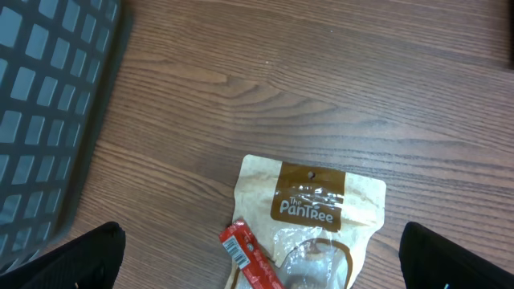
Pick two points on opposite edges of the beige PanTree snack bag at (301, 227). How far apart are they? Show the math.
Physical span: about 14.6 cm
Endpoints: (233, 215), (369, 239)
Span in the image = sqrt((369 - 233)^2 + (239 - 215)^2) = 138 px
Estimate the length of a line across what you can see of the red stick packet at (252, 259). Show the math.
Physical span: about 2.9 cm
Endpoints: (239, 268), (263, 253)
Span in the image = sqrt((263 - 239)^2 + (268 - 253)^2) = 28 px
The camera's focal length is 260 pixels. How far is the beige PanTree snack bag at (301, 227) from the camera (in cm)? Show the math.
Distance = focal length * physical span / span in the image = 260 * 14.6 / 138 = 27.5 cm
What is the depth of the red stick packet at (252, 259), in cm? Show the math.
Distance = focal length * physical span / span in the image = 260 * 2.9 / 28 = 26.9 cm
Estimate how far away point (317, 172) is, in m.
0.287
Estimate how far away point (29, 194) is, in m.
0.242
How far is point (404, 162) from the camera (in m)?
0.276
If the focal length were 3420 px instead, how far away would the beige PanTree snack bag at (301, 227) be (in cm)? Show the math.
Distance = focal length * physical span / span in the image = 3420 * 14.6 / 138 = 361.8 cm
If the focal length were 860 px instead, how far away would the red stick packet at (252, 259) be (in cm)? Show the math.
Distance = focal length * physical span / span in the image = 860 * 2.9 / 28 = 89.1 cm
